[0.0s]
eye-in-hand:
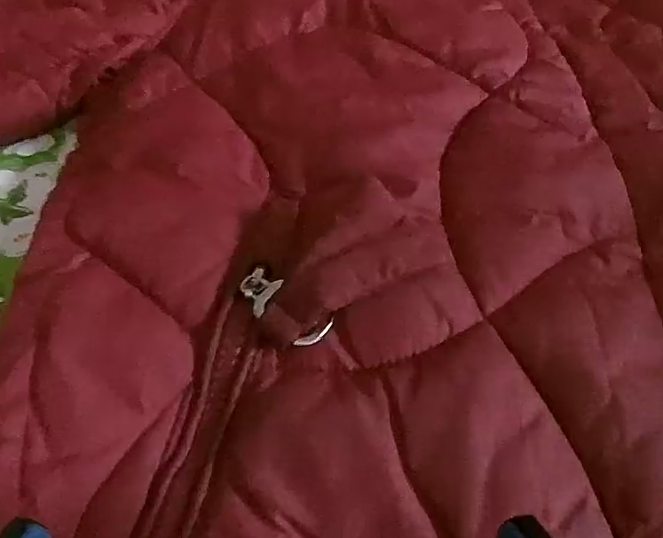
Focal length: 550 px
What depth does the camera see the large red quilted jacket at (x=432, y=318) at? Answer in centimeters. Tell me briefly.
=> Maybe 16.8 cm.
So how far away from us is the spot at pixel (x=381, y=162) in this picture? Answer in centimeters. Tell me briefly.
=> Around 20.0 cm.
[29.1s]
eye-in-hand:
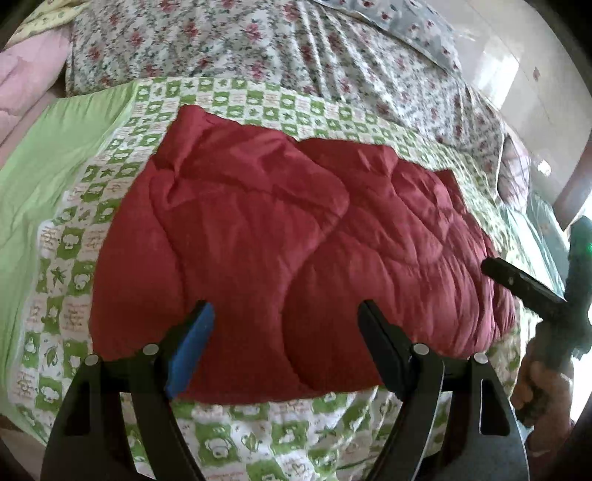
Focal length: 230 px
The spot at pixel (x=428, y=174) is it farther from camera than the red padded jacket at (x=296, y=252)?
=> yes
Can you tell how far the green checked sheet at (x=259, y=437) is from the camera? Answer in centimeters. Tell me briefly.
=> 15.8 cm, roughly.
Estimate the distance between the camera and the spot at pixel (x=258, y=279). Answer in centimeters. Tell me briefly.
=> Its depth is about 14.3 cm.
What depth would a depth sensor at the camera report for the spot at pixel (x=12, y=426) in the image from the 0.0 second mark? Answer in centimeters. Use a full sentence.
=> The spot at pixel (x=12, y=426) in the image from the 0.0 second mark sits about 14.0 cm away.
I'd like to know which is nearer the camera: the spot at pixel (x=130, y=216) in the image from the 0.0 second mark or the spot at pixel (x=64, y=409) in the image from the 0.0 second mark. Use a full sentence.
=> Pretty sure it's the spot at pixel (x=64, y=409) in the image from the 0.0 second mark.
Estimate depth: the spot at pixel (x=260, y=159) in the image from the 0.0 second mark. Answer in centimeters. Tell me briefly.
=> That's 20.7 cm.
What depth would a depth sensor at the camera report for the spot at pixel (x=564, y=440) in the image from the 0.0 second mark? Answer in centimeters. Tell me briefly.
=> Roughly 15.1 cm.
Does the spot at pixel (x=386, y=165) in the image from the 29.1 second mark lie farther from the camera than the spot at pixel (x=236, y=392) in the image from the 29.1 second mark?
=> yes
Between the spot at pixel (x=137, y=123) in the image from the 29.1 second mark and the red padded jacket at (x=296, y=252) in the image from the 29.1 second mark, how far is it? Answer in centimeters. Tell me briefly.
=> It comes to 47.0 cm.
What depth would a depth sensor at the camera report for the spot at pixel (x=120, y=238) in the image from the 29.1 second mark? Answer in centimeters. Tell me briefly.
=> Maybe 13.9 cm.
